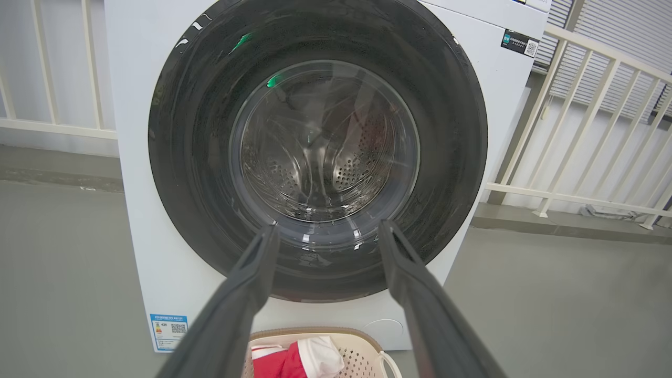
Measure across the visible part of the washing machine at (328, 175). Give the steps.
Actual size ~ 50.0 cm
Edges: (123, 175), (487, 175)
Size in the image = 487 - 123 = 364 px
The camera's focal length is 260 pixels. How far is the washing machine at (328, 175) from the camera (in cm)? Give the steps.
Depth = focal length * actual size / size in the image = 260 * 50.0 / 364 = 35.7 cm
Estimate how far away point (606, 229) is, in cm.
111.4
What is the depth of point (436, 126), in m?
0.351
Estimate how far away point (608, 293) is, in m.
0.864
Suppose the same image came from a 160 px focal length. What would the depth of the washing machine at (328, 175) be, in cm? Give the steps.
Depth = focal length * actual size / size in the image = 160 * 50.0 / 364 = 22.0 cm
